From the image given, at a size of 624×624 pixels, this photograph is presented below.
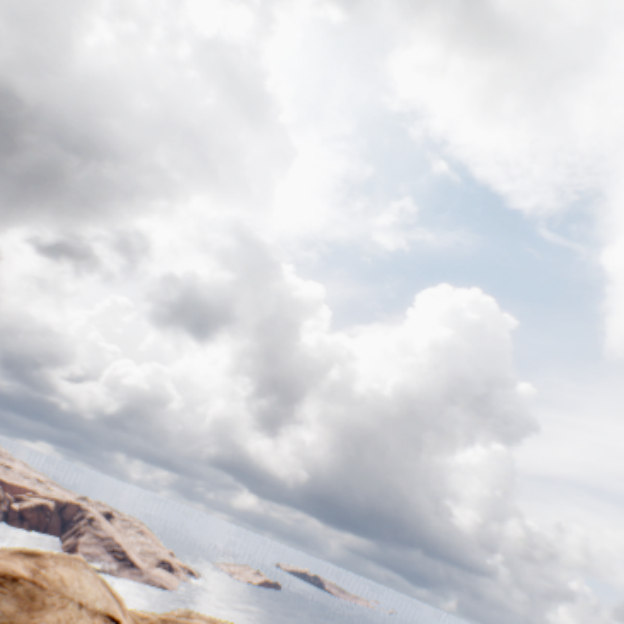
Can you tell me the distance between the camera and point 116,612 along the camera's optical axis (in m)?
5.82

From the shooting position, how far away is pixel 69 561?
619cm

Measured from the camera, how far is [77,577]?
5.94 meters

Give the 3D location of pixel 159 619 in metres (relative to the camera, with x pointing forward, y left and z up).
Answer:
(8.40, 2.28, -4.54)

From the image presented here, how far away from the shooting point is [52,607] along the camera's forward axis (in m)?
5.07

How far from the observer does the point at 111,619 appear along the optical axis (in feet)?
18.3

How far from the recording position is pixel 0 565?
5.32m

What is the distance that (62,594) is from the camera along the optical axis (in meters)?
5.40

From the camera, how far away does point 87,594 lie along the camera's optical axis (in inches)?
227

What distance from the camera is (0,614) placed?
15.1ft
